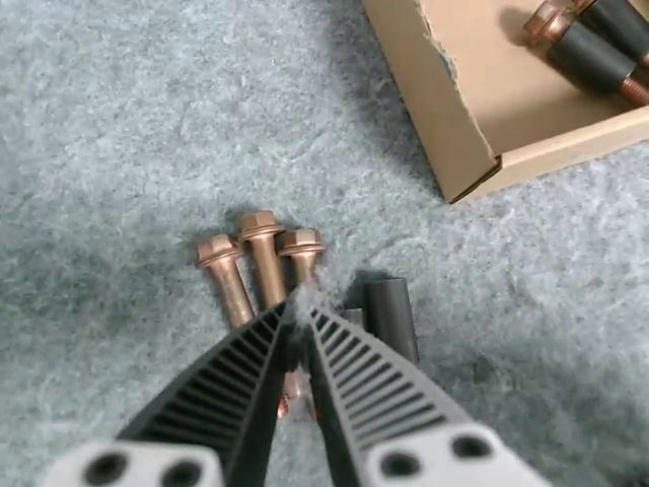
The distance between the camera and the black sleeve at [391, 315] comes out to eighteen centimetres.
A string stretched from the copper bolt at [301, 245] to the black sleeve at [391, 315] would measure four centimetres.
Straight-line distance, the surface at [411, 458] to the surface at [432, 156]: fifteen centimetres.
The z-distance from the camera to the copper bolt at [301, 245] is eighteen centimetres.
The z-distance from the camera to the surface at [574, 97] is twenty-two centimetres.
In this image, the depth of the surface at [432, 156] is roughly twenty centimetres.
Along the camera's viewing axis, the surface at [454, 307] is nineteen centimetres out.
